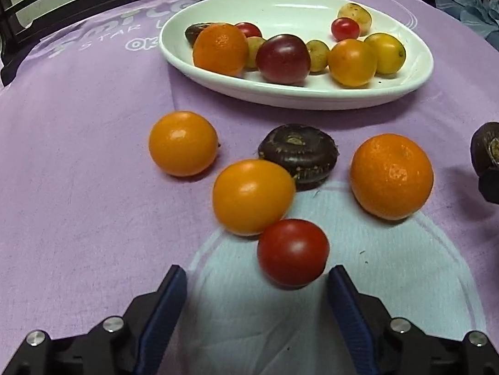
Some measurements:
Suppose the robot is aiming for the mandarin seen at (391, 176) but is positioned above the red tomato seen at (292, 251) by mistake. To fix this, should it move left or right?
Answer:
right
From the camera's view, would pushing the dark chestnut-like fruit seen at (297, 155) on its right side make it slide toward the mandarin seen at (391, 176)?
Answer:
no
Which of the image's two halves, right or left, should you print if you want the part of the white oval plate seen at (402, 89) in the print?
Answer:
right
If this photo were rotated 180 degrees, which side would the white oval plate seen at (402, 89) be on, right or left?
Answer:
left
